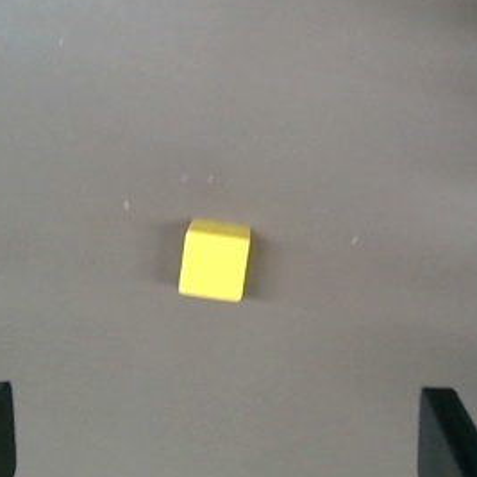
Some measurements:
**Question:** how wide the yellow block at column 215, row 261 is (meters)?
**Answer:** 0.050 m

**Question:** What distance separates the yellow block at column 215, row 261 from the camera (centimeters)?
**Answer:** 53.7 cm

